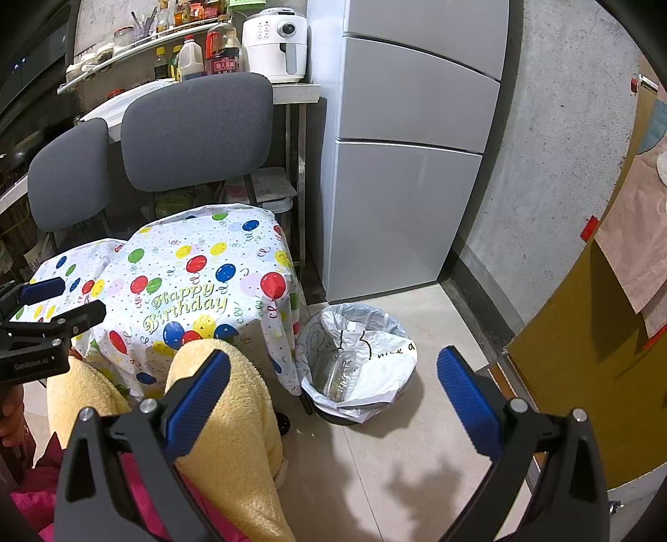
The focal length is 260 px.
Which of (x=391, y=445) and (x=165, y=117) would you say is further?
(x=391, y=445)

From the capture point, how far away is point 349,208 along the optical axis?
0.694 metres

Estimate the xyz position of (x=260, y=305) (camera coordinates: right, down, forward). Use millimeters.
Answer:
(-110, 36, 380)

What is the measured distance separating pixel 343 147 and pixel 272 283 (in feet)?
1.249

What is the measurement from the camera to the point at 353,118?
509 millimetres

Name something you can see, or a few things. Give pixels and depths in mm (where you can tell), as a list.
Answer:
- yellow door (592, 355)
- white air fryer (275, 42)
- concrete wall (550, 167)
- silver fridge (409, 146): 592 mm
- clear plastic bottle (340, 375)
- waste bin (359, 367): 565 mm

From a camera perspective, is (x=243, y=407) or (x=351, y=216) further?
(x=351, y=216)

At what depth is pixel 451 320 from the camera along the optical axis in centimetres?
96.0

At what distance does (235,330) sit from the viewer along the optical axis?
369mm

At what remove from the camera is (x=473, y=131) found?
591mm

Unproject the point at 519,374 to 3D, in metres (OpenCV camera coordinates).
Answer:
(0.684, 0.342, 0.716)

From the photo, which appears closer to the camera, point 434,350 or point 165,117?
point 165,117

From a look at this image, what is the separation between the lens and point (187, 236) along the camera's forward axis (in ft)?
1.681

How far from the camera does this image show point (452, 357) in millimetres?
98

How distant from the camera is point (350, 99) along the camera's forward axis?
47.1cm

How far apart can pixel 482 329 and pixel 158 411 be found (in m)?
1.114

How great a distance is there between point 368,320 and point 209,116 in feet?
2.105

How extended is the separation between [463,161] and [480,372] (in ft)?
2.403
